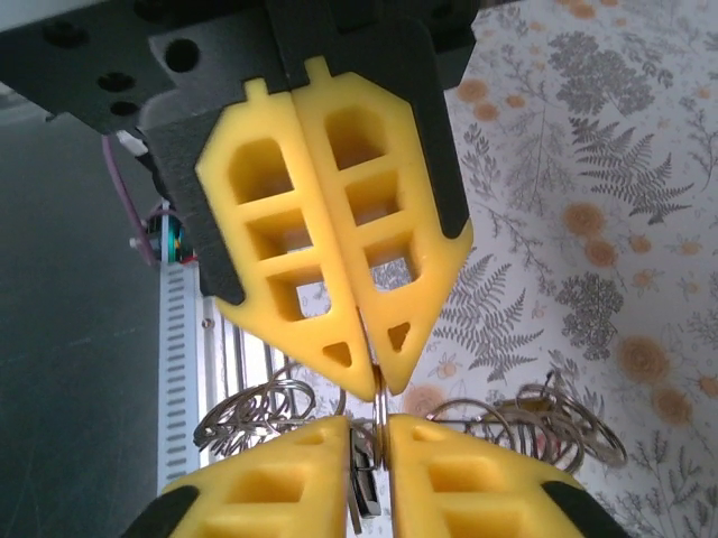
3D dist the surface at <116, 65> to the surface at <282, 346> (millimetres) = 63
less depth (the surface at <191, 331> vs the surface at <282, 346>) = surface at <282, 346>
distance to the surface at <38, 447> minus distance to the surface at <355, 328> (millimetres) = 332
farther from lens, the surface at <393, 427> or the surface at <144, 466> = surface at <144, 466>
range to the surface at <116, 65> (millimetres) = 84
direct distance the surface at <393, 427>–the surface at <191, 331> (millimetres) = 408
